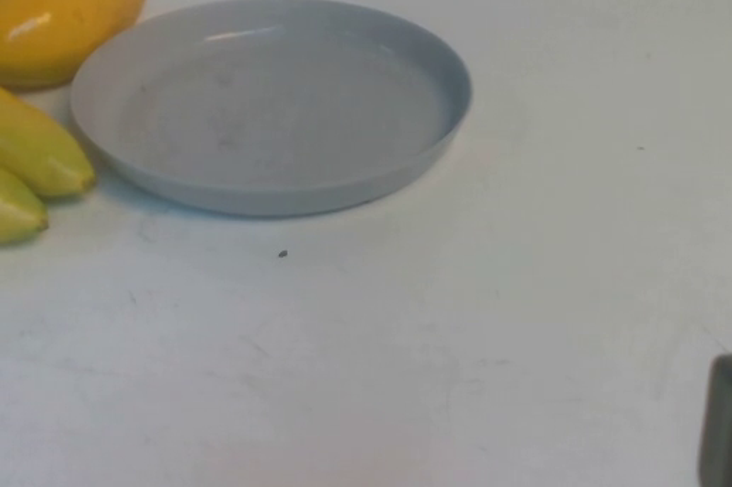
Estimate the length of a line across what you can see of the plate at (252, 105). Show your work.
Real size ≈ 19.4 cm
Edge pixels: (72, 107), (466, 107)
Apparent size = 466 - 72 = 394 px
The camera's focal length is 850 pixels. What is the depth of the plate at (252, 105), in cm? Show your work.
Depth = focal length × real size / apparent size = 850 × 19.4 / 394 = 41.9 cm
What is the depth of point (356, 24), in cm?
51.1
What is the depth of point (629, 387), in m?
0.33
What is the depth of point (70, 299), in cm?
34.2
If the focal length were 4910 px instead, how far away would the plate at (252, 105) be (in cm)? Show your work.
Depth = focal length × real size / apparent size = 4910 × 19.4 / 394 = 241.8 cm
